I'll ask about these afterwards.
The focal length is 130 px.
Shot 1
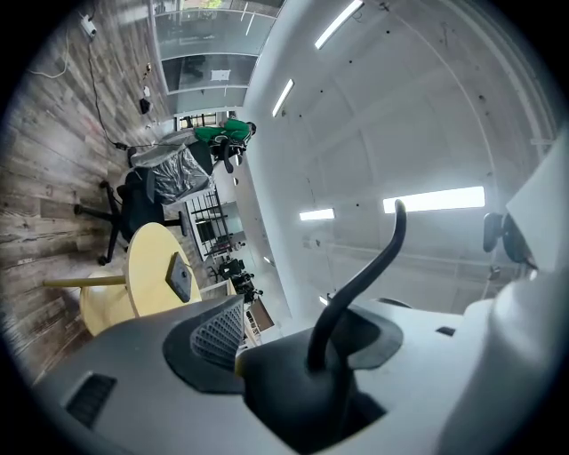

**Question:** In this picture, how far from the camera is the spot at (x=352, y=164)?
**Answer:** About 2.77 m.

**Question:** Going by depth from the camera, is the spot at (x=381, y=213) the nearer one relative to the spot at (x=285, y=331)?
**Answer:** Yep.

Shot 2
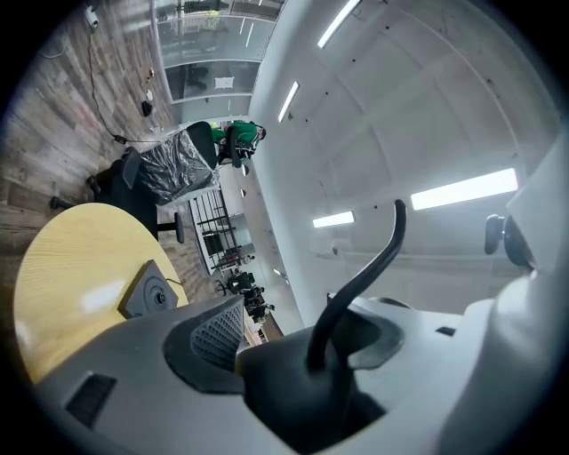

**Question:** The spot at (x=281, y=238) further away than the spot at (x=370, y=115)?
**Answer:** Yep.

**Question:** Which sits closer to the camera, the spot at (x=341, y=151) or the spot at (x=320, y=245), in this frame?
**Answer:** The spot at (x=341, y=151).

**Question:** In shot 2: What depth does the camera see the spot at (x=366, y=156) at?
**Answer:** About 2.46 m.

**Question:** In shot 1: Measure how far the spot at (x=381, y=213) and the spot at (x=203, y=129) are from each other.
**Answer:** About 3.25 m.

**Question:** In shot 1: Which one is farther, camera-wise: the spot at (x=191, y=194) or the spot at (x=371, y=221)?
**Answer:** The spot at (x=371, y=221).

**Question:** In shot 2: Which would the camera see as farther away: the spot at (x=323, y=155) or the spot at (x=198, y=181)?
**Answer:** The spot at (x=323, y=155).

